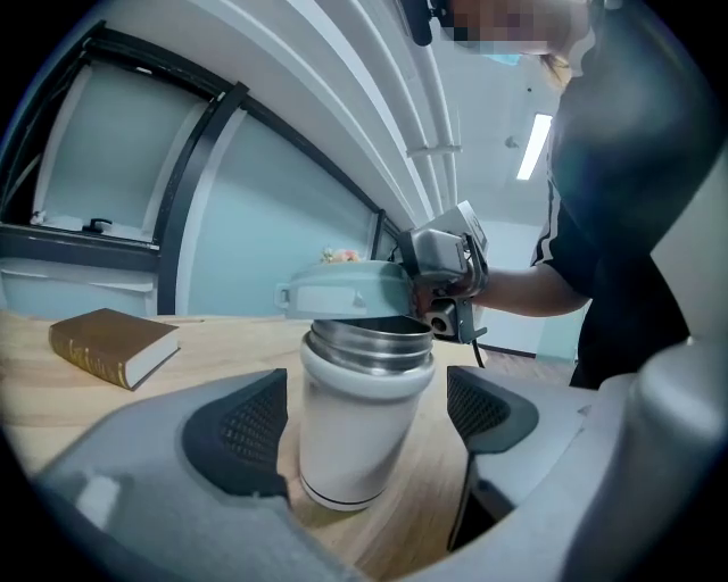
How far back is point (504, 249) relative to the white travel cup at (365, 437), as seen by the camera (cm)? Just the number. 266.5
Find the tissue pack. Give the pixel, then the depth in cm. no tissue pack in view
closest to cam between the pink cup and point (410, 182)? no pink cup visible
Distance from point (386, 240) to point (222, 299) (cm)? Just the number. 205.4
